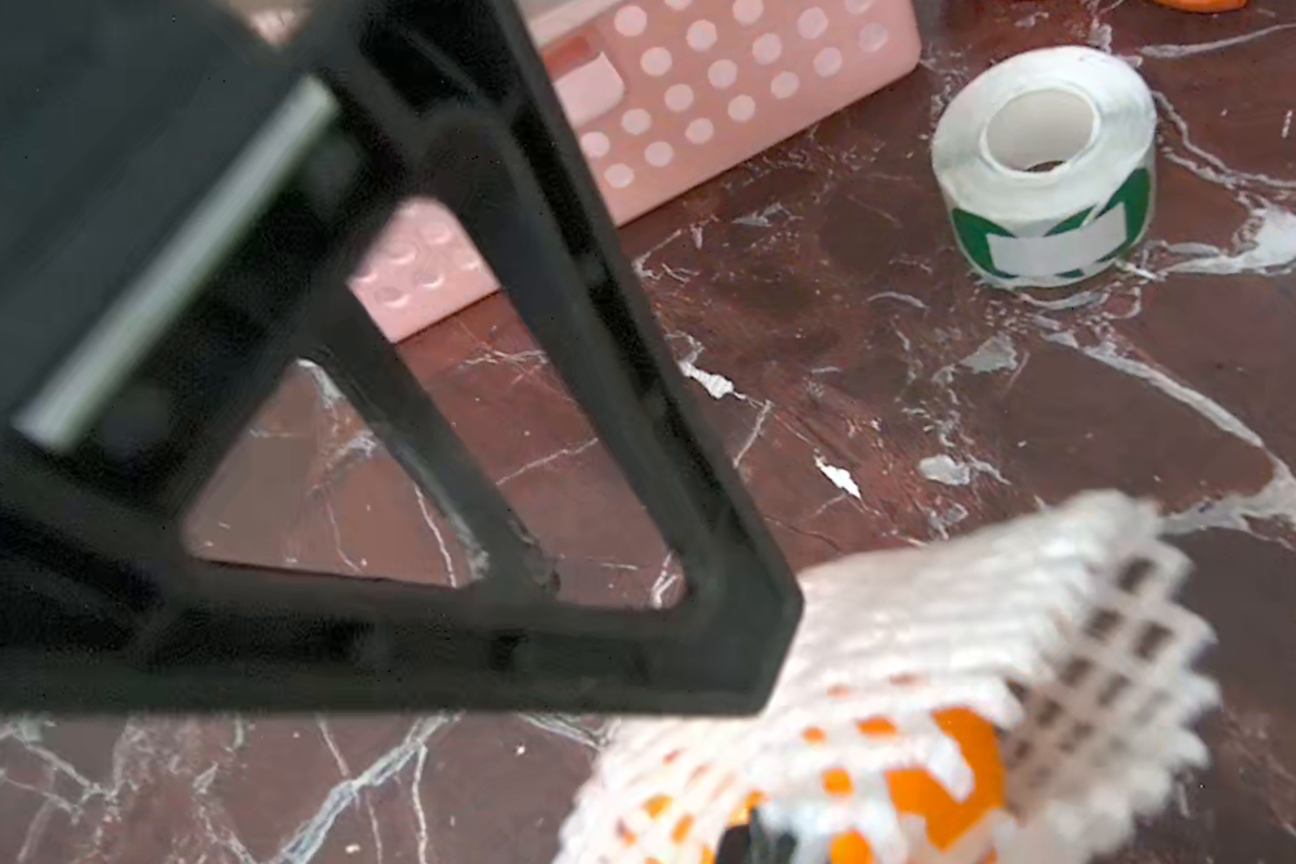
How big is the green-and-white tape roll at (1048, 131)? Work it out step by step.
Actual size ≈ 5.8 cm
Opposite edges: (1016, 57), (1090, 274)
Size in pixels = √((1090 − 1016)² + (274 − 57)²) = 229 px
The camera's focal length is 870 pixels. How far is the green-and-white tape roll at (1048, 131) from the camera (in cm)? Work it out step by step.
Depth = focal length × actual size / size in pixels = 870 × 5.8 / 229 = 22.0 cm
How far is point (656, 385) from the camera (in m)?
0.092
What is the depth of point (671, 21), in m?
0.239
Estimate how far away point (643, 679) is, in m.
0.091
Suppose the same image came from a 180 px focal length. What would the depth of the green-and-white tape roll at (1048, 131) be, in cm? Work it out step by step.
Depth = focal length × actual size / size in pixels = 180 × 5.8 / 229 = 4.6 cm
